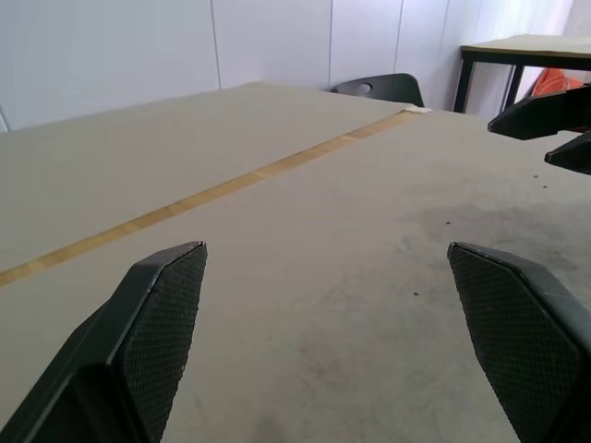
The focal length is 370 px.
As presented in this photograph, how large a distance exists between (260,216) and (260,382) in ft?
0.490

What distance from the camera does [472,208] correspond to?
0.290 metres

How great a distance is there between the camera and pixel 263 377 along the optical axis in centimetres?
15.9

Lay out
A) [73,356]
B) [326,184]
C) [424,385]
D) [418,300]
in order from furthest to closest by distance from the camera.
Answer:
[326,184] > [418,300] > [424,385] > [73,356]

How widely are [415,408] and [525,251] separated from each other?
15.0 cm

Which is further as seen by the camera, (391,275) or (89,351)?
(391,275)

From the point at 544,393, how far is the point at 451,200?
0.260 m

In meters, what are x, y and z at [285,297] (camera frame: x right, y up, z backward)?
(-0.004, -0.043, -0.204)

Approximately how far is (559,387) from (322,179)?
292mm

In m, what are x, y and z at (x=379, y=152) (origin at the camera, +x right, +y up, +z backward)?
(0.097, 0.080, -0.407)

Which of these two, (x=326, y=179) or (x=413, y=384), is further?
(x=326, y=179)

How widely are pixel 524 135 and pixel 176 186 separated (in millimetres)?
287

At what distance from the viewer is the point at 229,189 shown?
1.090 feet

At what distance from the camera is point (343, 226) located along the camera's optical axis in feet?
0.882

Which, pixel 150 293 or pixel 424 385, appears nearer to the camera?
pixel 150 293

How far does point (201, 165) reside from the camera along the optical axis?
38.4 centimetres

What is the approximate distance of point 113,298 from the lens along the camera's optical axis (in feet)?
0.227

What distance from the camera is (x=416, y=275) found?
0.216m

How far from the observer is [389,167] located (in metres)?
0.368

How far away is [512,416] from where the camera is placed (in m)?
0.074

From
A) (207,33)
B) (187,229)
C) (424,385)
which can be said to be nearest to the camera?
(424,385)

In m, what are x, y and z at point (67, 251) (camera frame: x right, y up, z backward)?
(-0.160, -0.021, -0.251)

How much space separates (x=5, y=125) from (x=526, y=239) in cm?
66.2
